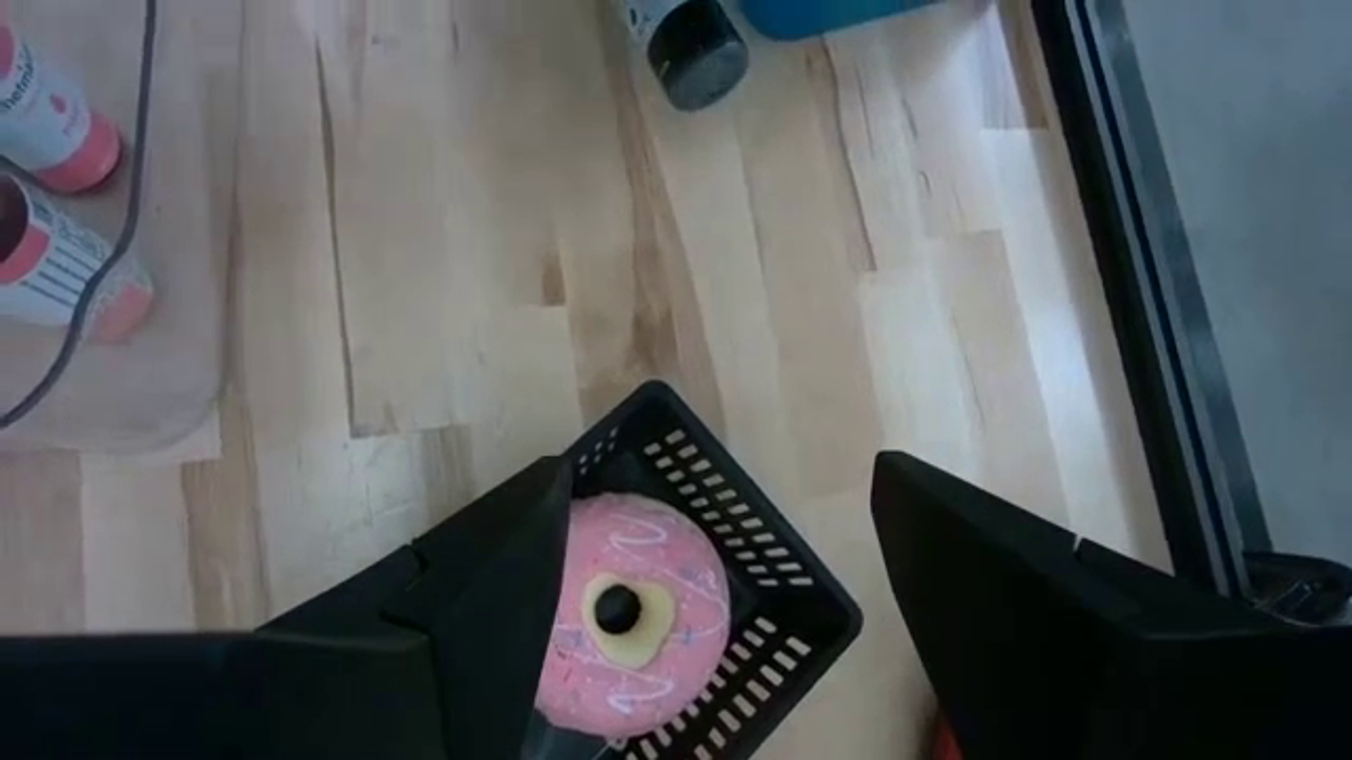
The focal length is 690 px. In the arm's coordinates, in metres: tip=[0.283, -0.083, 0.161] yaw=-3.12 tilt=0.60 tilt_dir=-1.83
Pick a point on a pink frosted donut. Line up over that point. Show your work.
Pink frosted donut: at (636, 541)
Going straight down, the gripper lands at: (628, 510)
Offset right in the picture: about 0.003 m
Offset up in the picture: about -0.010 m
Picture right, in the arm's axes = (cos(yaw), sin(yaw)) = (cos(-3.12), sin(-3.12)) = (-1.000, -0.022)
Picture up, in the arm's axes = (-sin(yaw), cos(yaw)) = (0.022, -1.000)
Move = offset right * picture right + offset up * picture up = 0.003 * (-1.000, -0.022) + (-0.010) * (0.022, -1.000) = (-0.003, 0.010) m
Goal = tip + move = (0.283, -0.083) + (-0.003, 0.010) = (0.280, -0.073) m
Distance to move = sqrt((-0.003)^2 + 0.010^2) = 0.010 m
Lined up already (within 0.02 m)? 0.010 < 0.02, so yes
